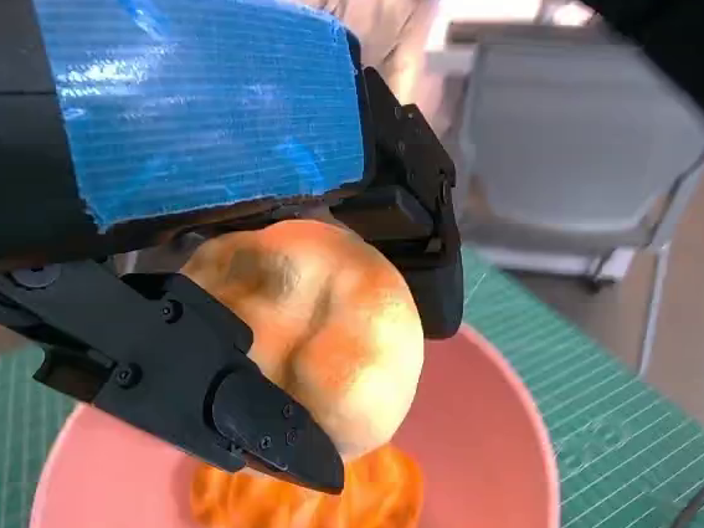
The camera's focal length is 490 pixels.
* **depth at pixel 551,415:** 314 millimeters
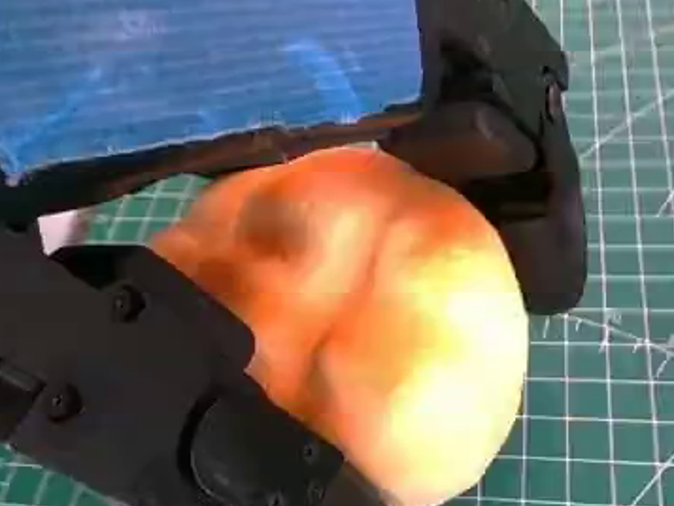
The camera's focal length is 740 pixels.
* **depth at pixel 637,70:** 226 millimeters
